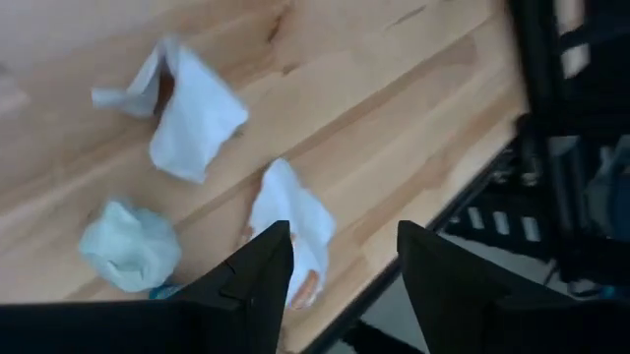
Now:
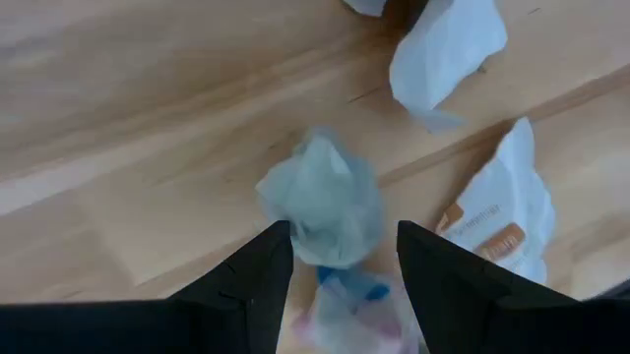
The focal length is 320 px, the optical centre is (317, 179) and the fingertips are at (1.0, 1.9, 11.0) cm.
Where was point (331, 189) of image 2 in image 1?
[127, 234]
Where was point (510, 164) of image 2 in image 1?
[276, 189]
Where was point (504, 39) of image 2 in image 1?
[245, 114]
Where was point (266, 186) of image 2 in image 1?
[83, 243]
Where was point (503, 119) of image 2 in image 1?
[267, 161]
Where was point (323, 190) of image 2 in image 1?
[121, 236]
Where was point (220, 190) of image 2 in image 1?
[48, 255]
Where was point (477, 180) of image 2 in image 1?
[256, 205]
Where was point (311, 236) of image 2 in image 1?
[124, 270]
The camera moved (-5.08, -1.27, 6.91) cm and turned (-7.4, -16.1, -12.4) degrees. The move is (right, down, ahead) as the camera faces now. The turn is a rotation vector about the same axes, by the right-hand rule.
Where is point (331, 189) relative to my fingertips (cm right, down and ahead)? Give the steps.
In image 1: (127, 234)
Lens distortion: small
Without the rotation = (127, 234) rotated by (7.4, 16.1, 12.4) degrees = (232, 160)
Disparity in x = 232 − 331 = -99 px
Pixels from centre = 232 − 317 = -85 px
Depth = (focal length × move right − pixels from centre × move ahead) / disparity = (320 × (-5.08) − (-85) × 6.91) / (-99) = (-1625.6 − (-587.35)) / (-99) = -1038.25 / (-99) = 10.5 cm
Right of the camera = (x − centre x) × depth / focal length = (331 − 317) × 10.5 / 320 = 0.5 cm
Down from the camera = (y − centre y) × depth / focal length = (189 − 179) × 10.5 / 320 = 0.3 cm
Offset = (right, down, depth) − fingertips = (0.5, 0.3, 10.5) − (1.0, 1.9, 11.0) = (-0.5, -1.6, -0.5) cm
Is that point where the fingertips would close? maybe
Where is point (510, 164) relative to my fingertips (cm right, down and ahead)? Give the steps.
In image 1: (276, 189)
Lens distortion: small
Without the rotation = (276, 189) rotated by (7.4, 16.1, 12.4) degrees = (369, 148)
Disparity in x = 369 − 510 = -141 px
Pixels from centre = 369 − 317 = 52 px
Depth = (focal length × move right − pixels from centre × move ahead) / disparity = (320 × (-5.08) − 52 × 6.91) / (-141) = (-1625.6 − 359.32) / (-141) = -1984.92 / (-141) = 14.1 cm
Right of the camera = (x − centre x) × depth / focal length = (510 − 317) × 14.1 / 320 = 8.5 cm
Down from the camera = (y − centre y) × depth / focal length = (164 − 179) × 14.1 / 320 = -0.7 cm
Offset = (right, down, depth) − fingertips = (8.5, -0.7, 14.1) − (1.0, 1.9, 11.0) = (7.5, -2.6, 3.1) cm
Is that point where the fingertips would close? no
